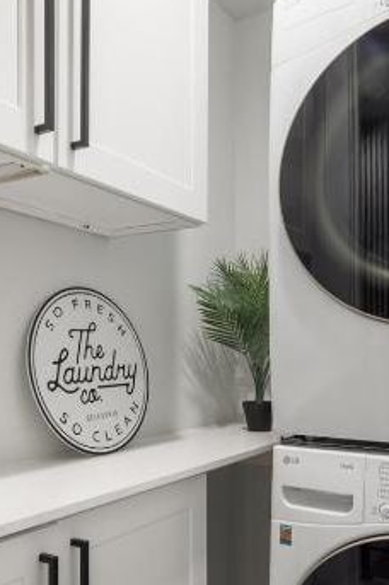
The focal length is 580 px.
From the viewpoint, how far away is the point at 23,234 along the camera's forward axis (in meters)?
1.36

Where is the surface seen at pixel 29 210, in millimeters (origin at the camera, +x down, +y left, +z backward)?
(-166, 359, -1331)

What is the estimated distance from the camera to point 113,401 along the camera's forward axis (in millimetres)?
1446

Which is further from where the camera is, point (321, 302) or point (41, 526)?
point (321, 302)

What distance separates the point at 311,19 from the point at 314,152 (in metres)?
0.26

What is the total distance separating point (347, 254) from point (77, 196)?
56 cm

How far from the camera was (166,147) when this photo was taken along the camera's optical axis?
135cm

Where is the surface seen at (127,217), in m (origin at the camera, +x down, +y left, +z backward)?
(-0.16, 0.16, -1.41)

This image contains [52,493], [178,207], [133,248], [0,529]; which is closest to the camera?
[0,529]

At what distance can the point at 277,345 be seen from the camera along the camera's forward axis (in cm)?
119

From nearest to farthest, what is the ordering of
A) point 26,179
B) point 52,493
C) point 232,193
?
1. point 52,493
2. point 26,179
3. point 232,193

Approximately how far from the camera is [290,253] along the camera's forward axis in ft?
3.94

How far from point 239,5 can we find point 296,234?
1.38m

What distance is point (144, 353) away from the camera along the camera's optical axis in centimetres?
162

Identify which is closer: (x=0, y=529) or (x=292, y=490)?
(x=0, y=529)

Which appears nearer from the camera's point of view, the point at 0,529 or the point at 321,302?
the point at 0,529

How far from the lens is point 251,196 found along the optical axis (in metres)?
2.26

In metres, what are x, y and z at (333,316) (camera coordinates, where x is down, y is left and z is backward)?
(0.05, -0.27, -1.13)

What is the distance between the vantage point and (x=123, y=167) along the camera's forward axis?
1206mm

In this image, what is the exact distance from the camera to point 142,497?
3.57 feet

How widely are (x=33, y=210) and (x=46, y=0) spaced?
0.42 m

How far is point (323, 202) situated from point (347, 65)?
0.25 m

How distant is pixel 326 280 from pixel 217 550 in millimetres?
1296
